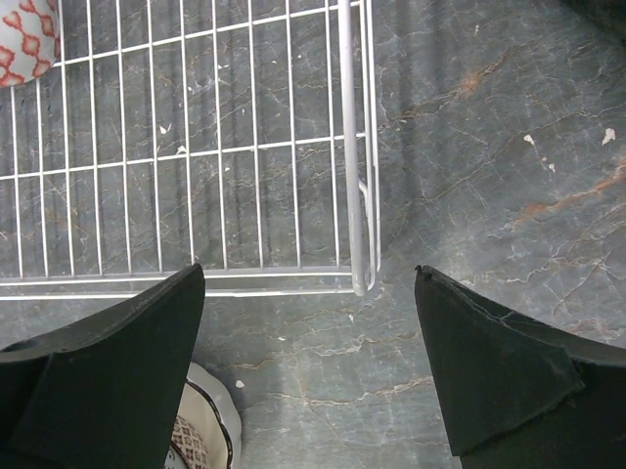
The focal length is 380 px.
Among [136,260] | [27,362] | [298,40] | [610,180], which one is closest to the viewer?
[27,362]

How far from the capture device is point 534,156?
259 mm

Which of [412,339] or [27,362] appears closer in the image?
[27,362]

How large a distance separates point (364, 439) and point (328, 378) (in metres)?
0.054

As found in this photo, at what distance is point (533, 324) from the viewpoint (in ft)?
0.296

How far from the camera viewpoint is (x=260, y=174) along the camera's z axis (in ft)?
1.006

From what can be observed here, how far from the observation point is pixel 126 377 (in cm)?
8.6

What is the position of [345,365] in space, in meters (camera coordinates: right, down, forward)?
(0.025, 0.101, 0.295)

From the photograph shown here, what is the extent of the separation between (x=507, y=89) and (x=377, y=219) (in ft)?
0.415

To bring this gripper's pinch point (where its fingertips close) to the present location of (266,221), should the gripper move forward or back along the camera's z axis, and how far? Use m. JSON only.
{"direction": "forward", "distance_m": 0.157}

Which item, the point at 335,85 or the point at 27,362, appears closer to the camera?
the point at 27,362

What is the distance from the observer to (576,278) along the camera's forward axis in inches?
10.07

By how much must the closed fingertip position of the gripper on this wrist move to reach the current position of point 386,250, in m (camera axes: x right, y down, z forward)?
(0.057, -0.006, 0.136)

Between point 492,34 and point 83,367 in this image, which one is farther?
point 492,34

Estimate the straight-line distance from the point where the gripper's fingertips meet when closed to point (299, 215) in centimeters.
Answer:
15.4

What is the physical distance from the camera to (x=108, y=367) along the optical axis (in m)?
0.078

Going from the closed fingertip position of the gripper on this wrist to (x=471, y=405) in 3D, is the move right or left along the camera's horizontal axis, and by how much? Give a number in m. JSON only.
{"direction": "right", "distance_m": 0.042}

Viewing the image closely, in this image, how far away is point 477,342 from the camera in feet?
0.304

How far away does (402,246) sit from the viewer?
0.926ft

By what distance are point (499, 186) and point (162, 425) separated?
0.821 feet

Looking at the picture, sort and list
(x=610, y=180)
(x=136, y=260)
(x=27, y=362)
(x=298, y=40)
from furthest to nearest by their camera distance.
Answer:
(x=136, y=260)
(x=298, y=40)
(x=610, y=180)
(x=27, y=362)

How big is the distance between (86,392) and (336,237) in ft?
0.763

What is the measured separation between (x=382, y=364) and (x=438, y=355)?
0.178 meters

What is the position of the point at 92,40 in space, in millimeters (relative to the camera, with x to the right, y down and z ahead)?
(-198, -176, 340)

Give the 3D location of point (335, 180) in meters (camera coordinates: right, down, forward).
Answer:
(0.018, -0.042, 0.292)

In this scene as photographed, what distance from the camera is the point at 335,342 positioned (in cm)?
29.7
